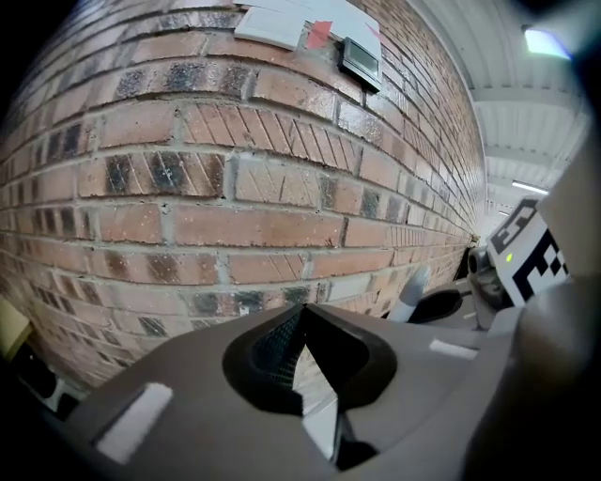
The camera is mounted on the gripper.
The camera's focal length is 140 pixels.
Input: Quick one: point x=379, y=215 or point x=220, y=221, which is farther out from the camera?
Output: point x=379, y=215
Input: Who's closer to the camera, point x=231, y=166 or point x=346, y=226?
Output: point x=231, y=166
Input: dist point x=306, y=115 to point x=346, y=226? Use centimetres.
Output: 17.7
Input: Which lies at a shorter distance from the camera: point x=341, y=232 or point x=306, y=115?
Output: point x=306, y=115
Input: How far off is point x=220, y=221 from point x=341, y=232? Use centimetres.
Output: 18.1
